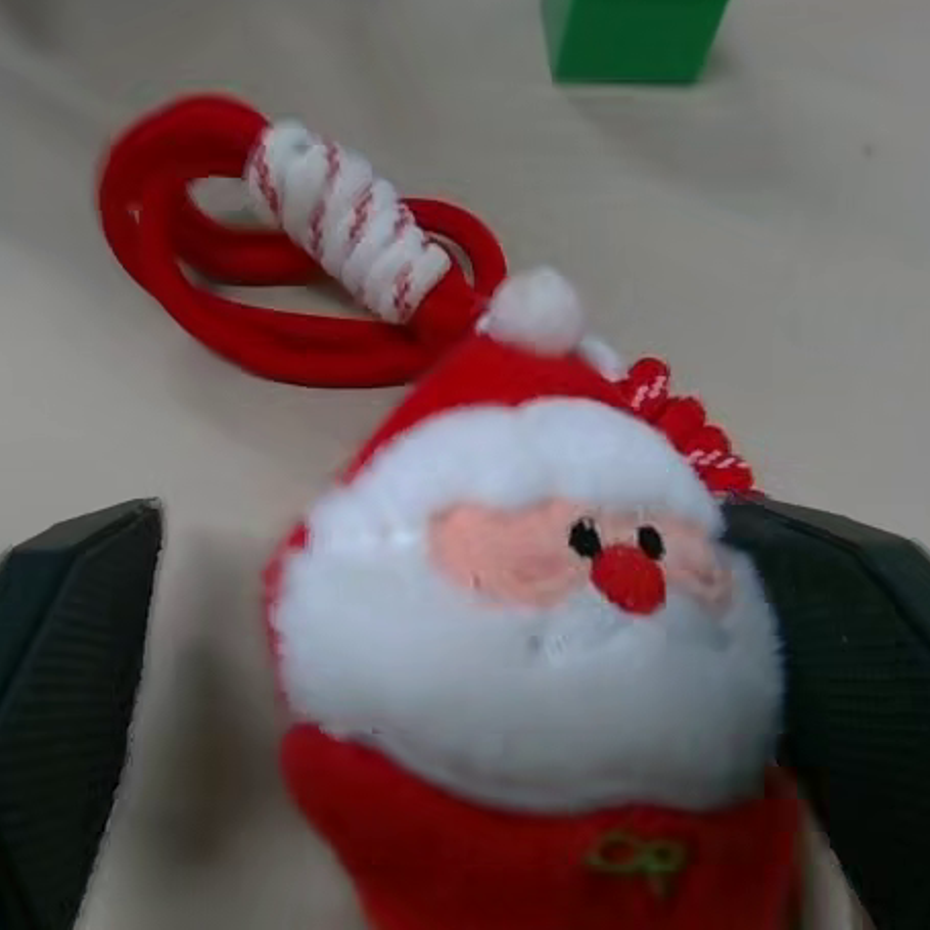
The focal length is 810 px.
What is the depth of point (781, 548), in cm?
8.4
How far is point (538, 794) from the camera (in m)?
0.074
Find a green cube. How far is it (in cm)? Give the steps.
Position in the image: (638, 11)
Opposite edges: (542, 18), (722, 18)
Size in the image = 722 - 542 = 180 px
Actual size ≈ 3.6 cm
Depth = focal length × actual size / size in the image = 810 × 3.6 / 180 = 16.2 cm
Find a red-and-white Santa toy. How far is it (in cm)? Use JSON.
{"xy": [536, 624], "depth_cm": 7.7}
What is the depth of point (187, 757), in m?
0.094
